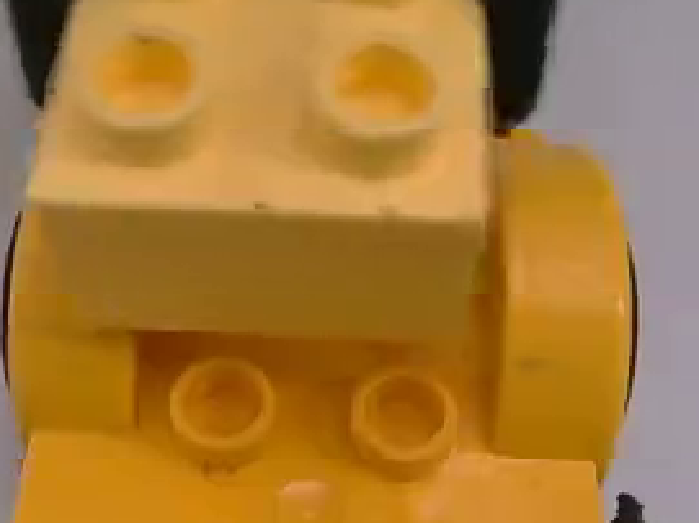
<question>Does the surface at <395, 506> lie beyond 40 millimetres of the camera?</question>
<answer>yes</answer>
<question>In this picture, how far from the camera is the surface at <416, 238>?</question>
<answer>7.3 centimetres</answer>
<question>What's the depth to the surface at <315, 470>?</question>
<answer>8.8 centimetres</answer>
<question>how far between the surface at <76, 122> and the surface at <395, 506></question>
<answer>4.2 centimetres</answer>
